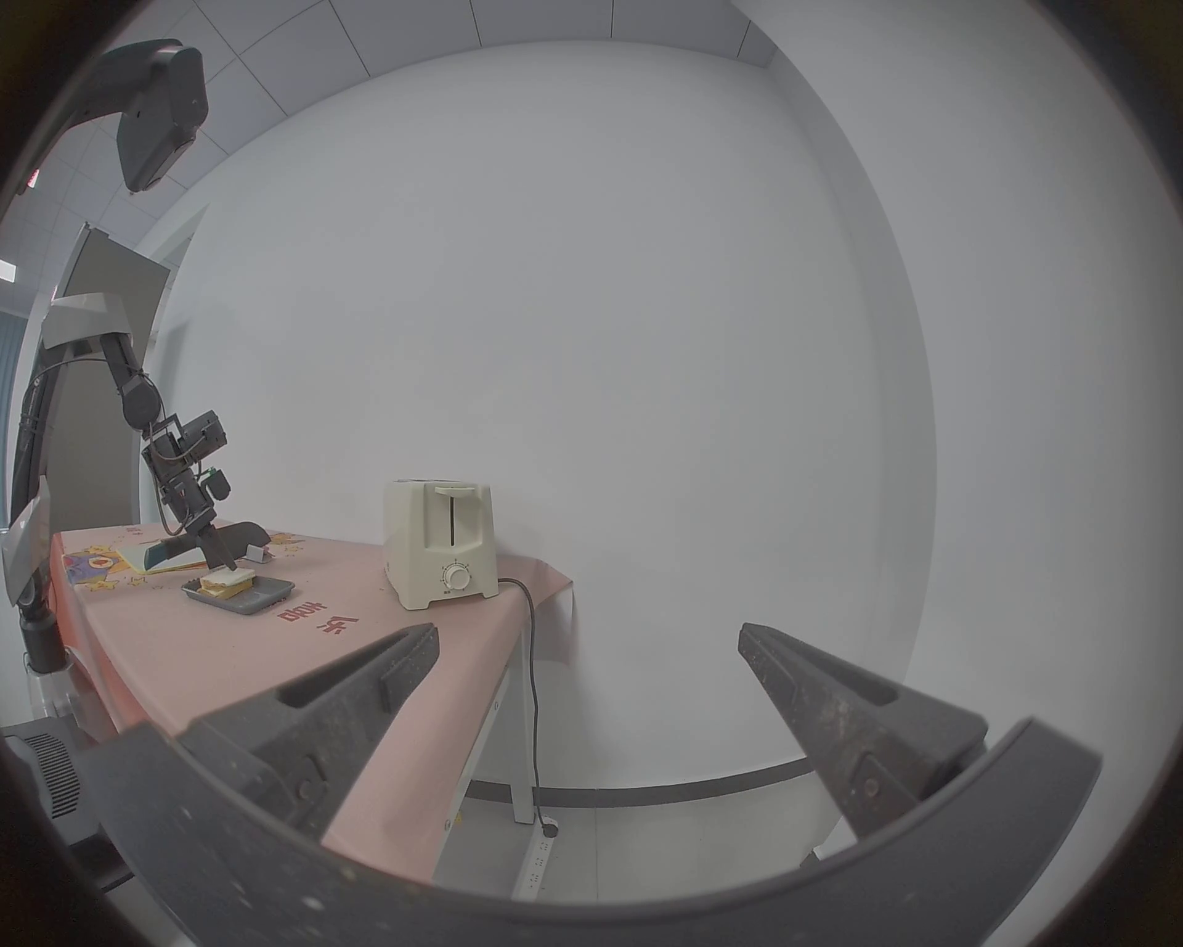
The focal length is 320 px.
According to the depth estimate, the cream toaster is 390 mm from the camera.
